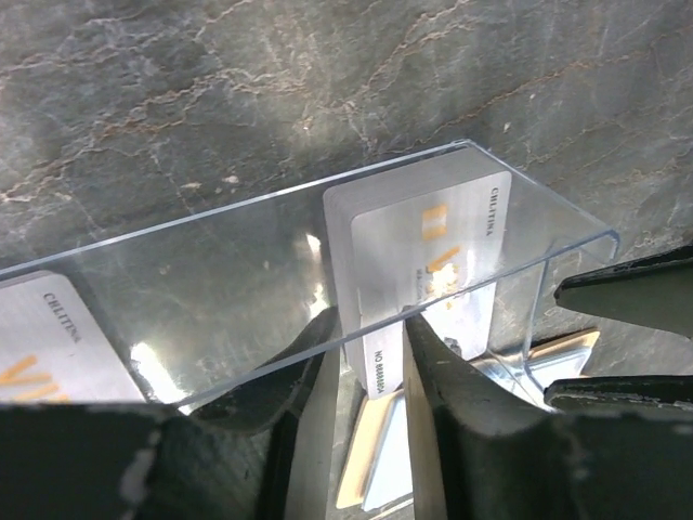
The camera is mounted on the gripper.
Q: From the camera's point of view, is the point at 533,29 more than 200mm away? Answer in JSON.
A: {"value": false}
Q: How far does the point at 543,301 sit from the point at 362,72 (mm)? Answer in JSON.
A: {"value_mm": 159}
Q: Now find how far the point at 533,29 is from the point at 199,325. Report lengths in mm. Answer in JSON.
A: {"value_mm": 143}
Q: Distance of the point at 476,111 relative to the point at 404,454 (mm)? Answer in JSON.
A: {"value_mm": 186}
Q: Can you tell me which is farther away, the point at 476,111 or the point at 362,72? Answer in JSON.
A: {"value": "point at 476,111"}
